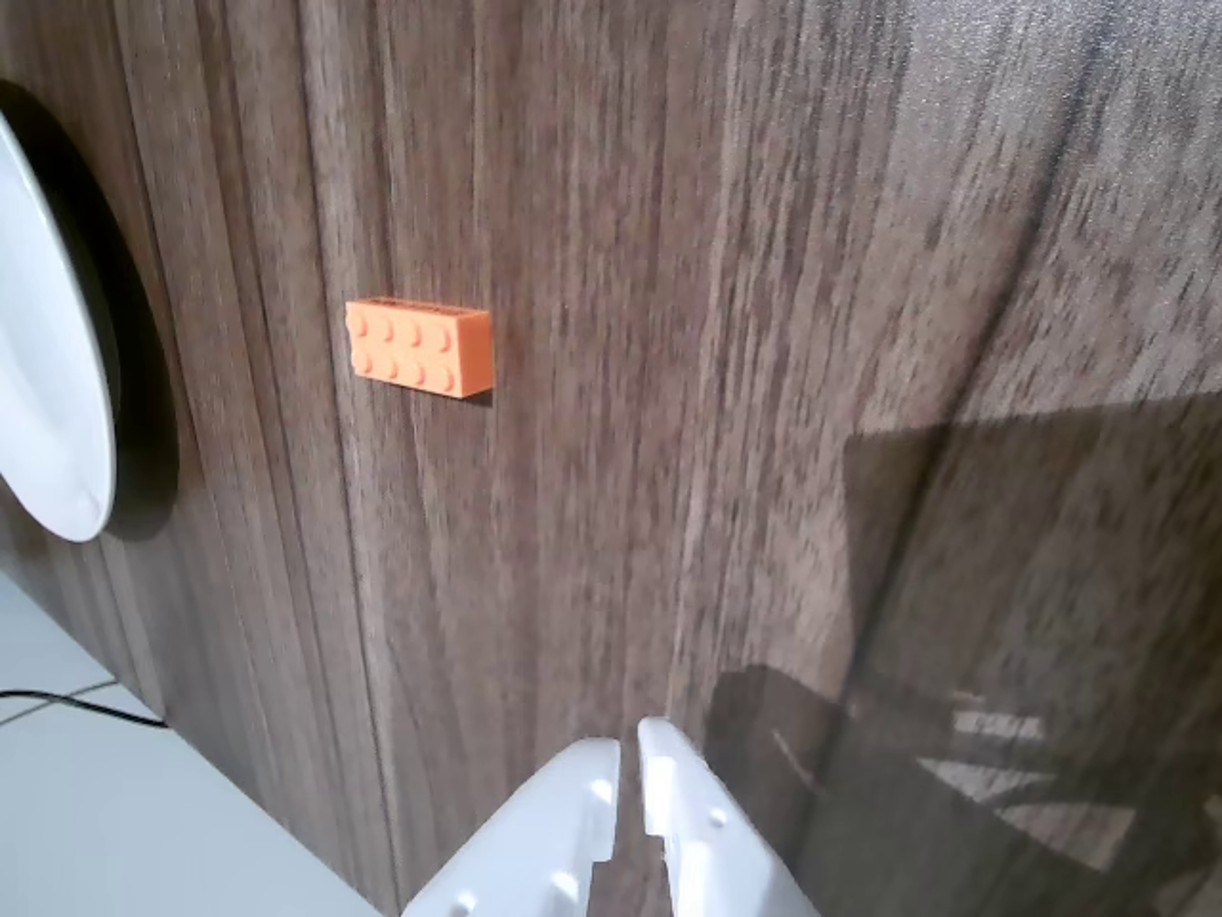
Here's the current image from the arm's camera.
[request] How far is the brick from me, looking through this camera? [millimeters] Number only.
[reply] 144
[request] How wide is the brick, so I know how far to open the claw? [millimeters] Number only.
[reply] 18
